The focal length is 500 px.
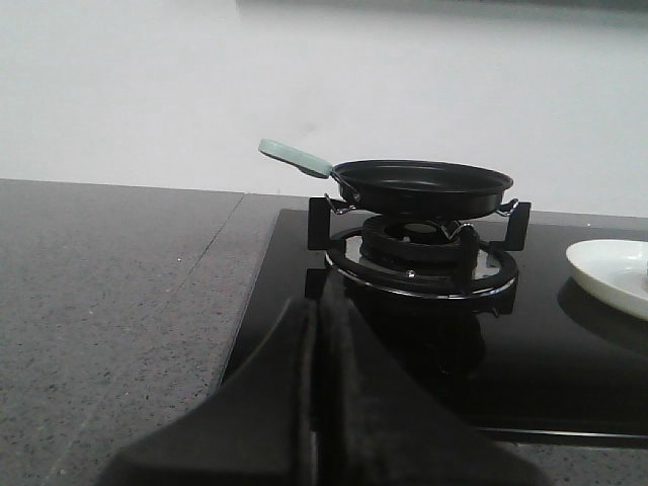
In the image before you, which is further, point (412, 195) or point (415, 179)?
point (415, 179)

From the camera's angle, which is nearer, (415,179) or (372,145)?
(415,179)

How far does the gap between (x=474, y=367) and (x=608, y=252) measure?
283 millimetres

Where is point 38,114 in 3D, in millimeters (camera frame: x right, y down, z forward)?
(-407, -150, 712)

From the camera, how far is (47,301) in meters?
0.373

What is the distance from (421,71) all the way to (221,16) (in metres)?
0.284

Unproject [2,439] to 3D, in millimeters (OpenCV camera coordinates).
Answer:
(-152, 103, 234)

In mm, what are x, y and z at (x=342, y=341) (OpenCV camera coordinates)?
(4, 24, 100)

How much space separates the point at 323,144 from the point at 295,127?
1.90 inches

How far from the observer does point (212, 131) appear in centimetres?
72.2

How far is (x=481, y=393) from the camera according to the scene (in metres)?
0.282

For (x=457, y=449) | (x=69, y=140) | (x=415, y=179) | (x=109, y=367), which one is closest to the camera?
(x=457, y=449)

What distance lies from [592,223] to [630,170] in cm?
12.3

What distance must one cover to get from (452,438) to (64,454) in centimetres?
22.7

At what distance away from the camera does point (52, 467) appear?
220mm

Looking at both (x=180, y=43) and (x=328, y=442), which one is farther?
(x=180, y=43)

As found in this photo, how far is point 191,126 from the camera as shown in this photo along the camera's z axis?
71.9 centimetres

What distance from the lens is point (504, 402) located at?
0.275 meters

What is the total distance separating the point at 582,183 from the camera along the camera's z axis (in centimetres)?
74.9

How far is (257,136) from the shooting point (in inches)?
28.55

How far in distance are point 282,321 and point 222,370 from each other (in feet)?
0.670

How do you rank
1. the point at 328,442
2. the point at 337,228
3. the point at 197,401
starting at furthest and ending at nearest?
the point at 337,228
the point at 197,401
the point at 328,442

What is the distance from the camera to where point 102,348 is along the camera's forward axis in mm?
315
